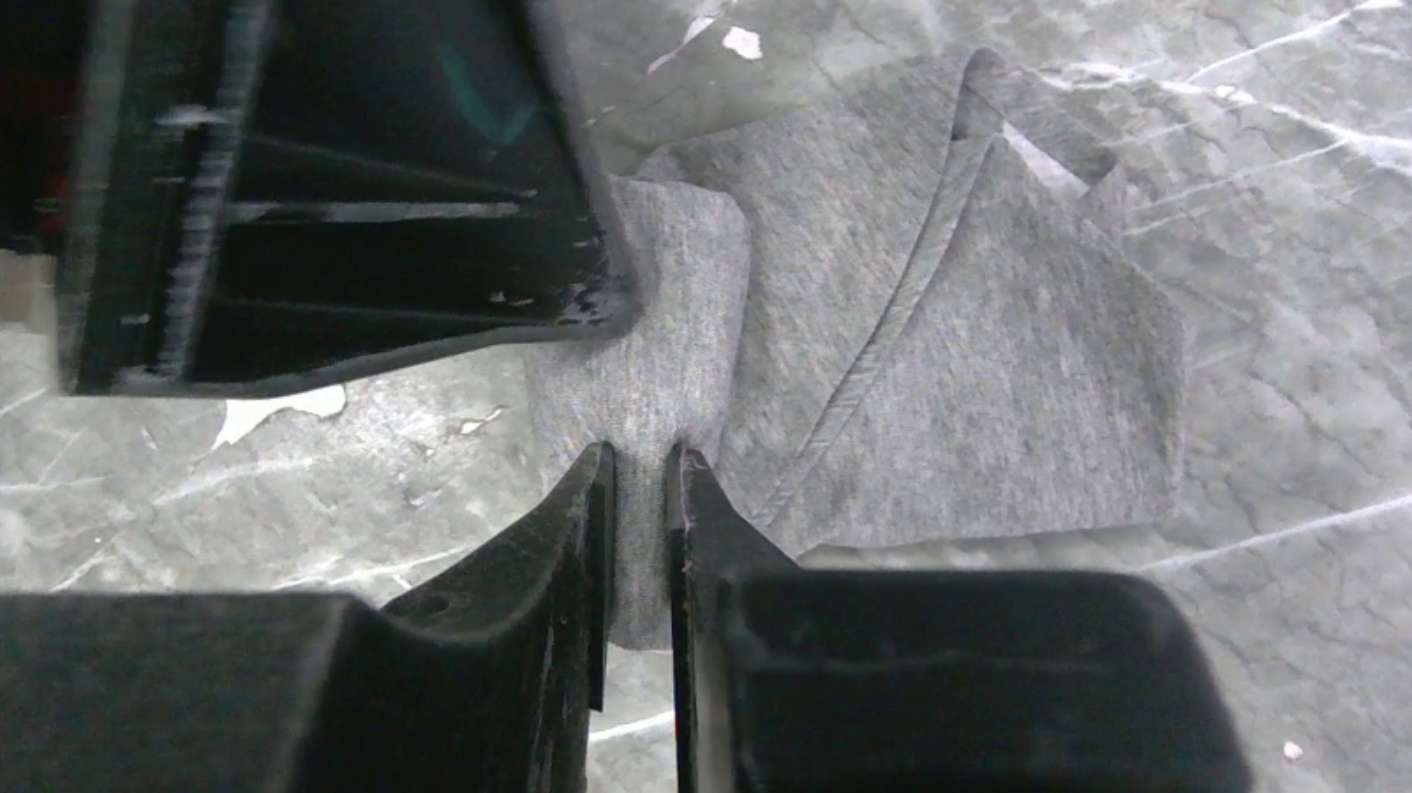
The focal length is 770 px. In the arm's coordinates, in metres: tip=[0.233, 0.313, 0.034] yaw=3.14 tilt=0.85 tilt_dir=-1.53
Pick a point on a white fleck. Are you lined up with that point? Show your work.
White fleck: at (242, 416)
Where the gripper would land if it went straight down: (650, 463)
Error right in the picture: about -0.098 m
Error up in the picture: about 0.007 m
Picture right, in the arm's axes = (cos(yaw), sin(yaw)) = (cos(3.14), sin(3.14)) = (-1.000, 0.002)
Picture up, in the arm's axes = (-sin(yaw), cos(yaw)) = (-0.002, -1.000)
Move = error right * picture right + error up * picture up = -0.098 * (-1.000, 0.002) + 0.007 * (-0.002, -1.000) = (0.098, -0.007) m
Goal = tip + move = (0.233, 0.313) + (0.098, -0.007) = (0.331, 0.306) m
Distance to move = sqrt(0.098^2 + (-0.007)^2) = 0.098 m
Lined up (within 0.02 m)? 0.098 >= 0.02, so no
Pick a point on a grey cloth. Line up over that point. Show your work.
Grey cloth: at (926, 392)
Where the gripper would land if it went straight down: (650, 463)
Error right in the picture: about 0.058 m
Error up in the picture: about 0.013 m
Picture right, in the arm's axes = (cos(yaw), sin(yaw)) = (cos(3.14), sin(3.14)) = (-1.000, 0.002)
Picture up, in the arm's axes = (-sin(yaw), cos(yaw)) = (-0.002, -1.000)
Move = error right * picture right + error up * picture up = 0.058 * (-1.000, 0.002) + 0.013 * (-0.002, -1.000) = (-0.058, -0.013) m
Goal = tip + move = (0.233, 0.313) + (-0.058, -0.013) = (0.175, 0.300) m
Distance to move = sqrt((-0.058)^2 + (-0.013)^2) = 0.059 m
Lined up before the move (within 0.02 m)? 0.059 >= 0.02, so no
